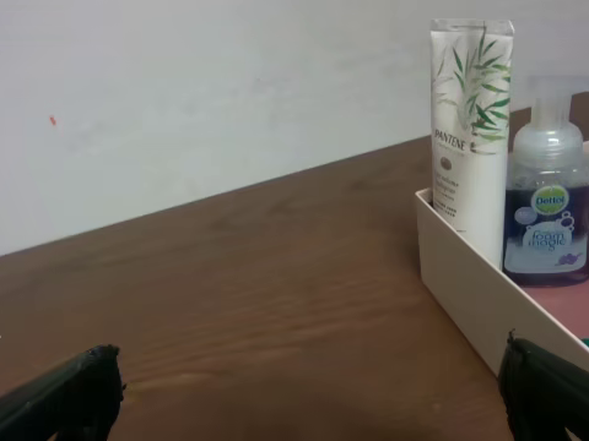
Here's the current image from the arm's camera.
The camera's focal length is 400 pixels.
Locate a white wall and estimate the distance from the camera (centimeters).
(152,99), 53.5 centimeters
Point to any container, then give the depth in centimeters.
(460,288), 27.2 centimeters
